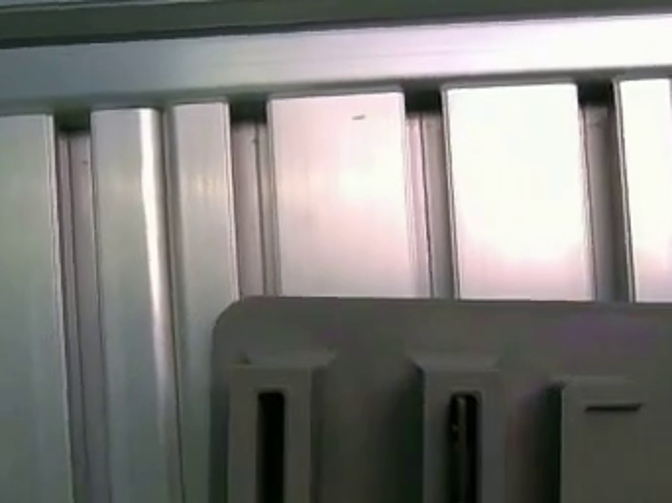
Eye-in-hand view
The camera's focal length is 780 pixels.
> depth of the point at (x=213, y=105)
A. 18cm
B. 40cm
A
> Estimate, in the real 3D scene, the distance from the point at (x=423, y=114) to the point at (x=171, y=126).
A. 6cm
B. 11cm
A
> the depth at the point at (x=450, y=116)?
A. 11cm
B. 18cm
B
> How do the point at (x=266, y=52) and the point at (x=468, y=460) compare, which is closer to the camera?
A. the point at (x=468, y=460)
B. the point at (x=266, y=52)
A
